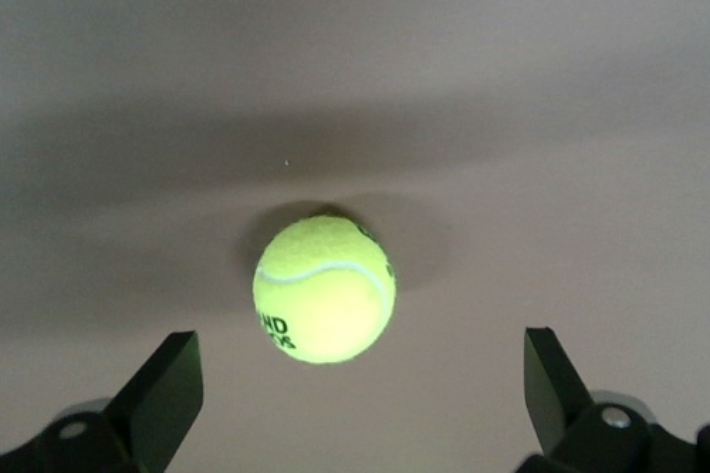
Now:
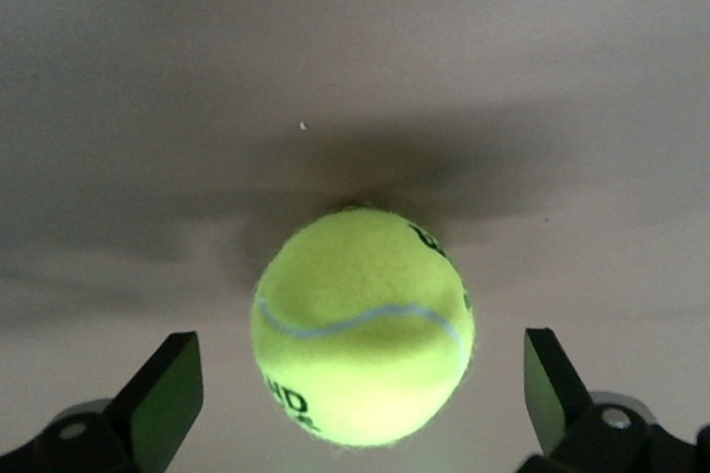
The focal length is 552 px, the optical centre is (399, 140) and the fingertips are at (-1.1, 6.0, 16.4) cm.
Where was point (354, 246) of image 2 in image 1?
[316, 232]
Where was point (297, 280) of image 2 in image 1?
[281, 251]
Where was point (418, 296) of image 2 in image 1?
[354, 258]
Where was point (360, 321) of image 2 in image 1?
[318, 271]
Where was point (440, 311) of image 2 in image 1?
[368, 269]
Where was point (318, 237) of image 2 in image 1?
[295, 229]
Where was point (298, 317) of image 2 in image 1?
[282, 272]
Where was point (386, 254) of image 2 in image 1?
[335, 235]
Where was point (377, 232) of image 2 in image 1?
[330, 224]
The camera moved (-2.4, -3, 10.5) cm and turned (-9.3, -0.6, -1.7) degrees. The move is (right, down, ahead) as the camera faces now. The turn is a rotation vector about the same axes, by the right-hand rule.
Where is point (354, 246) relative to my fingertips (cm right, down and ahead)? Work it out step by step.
Same point in image 1: (316, 232)
Lens distortion: small
Without the rotation = (316, 232) rotated by (9.3, 0.6, 1.7) degrees = (322, 139)
Shift in y = 139 − 246 = -107 px
Pixels from centre = 139 − 140 = -1 px
Depth = (focal length × move down − pixels from centre × move ahead) ÷ shift = (552 × (-3) − (-1) × 10.5) ÷ (-107) = (-1656 − (-10.5)) ÷ (-107) = -1645.5 ÷ (-107) = 15.4 cm
Right of the camera = (x − centre x) × depth ÷ focal length = (354 − 399) × 15.4 ÷ 552 = -1.3 cm
Down from the camera = (y − centre y) × depth ÷ focal length = (246 − 140) × 15.4 ÷ 552 = 3.0 cm
Offset = (right, down, depth) − fingertips = (-1.3, 3.0, 15.4) − (-1.1, 6.0, 16.4) = (-0.2, -3.0, -1.0) cm
Between the fingers? no
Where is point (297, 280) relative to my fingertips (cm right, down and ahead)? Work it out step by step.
Same point in image 1: (281, 251)
Lens distortion: small
Without the rotation = (281, 251) rotated by (9.3, 0.6, 1.7) degrees = (287, 156)
Shift in y = 156 − 280 = -124 px
Pixels from centre = 156 − 140 = 16 px
Depth = (focal length × move down − pixels from centre × move ahead) ÷ shift = (552 × (-3) − 16 × 10.5) ÷ (-124) = (-1656 − 168) ÷ (-124) = -1824 ÷ (-124) = 14.7 cm
Right of the camera = (x − centre x) × depth ÷ focal length = (297 − 399) × 14.7 ÷ 552 = -2.7 cm
Down from the camera = (y − centre y) × depth ÷ focal length = (280 − 140) × 14.7 ÷ 552 = 3.7 cm
Offset = (right, down, depth) − fingertips = (-2.7, 3.7, 14.7) − (-1.1, 6.0, 16.4) = (-1.6, -2.3, -1.7) cm
Between the fingers? no
